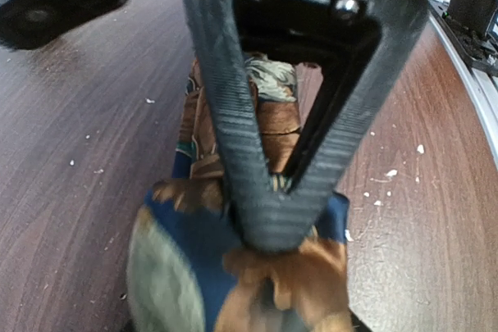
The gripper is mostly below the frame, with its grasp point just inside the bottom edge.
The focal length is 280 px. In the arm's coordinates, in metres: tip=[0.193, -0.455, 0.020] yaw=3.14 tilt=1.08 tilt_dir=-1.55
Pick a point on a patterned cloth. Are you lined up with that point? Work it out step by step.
Patterned cloth: pixel (212, 299)
Where the gripper would land if lowered vertically: (245, 316)
Offset right in the image ~ -0.005 m
Offset up in the image ~ -0.003 m
Image right, in the arm's axes = (cos(yaw), sin(yaw)) = (cos(3.14), sin(3.14)) = (-1.000, 0.002)
Image up, in the arm's axes = (-sin(yaw), cos(yaw)) = (-0.002, -1.000)
Move = offset right * image right + offset up * image up = -0.005 * (-1.000, 0.002) + (-0.003) * (-0.002, -1.000) = (0.005, 0.003) m
Target = tip + move = (0.193, -0.455) + (0.005, 0.003) = (0.198, -0.452) m
Distance to move = sqrt(0.005**2 + 0.003**2) = 0.006 m
Lined up (within 0.02 m)? 0.006 < 0.02, so yes
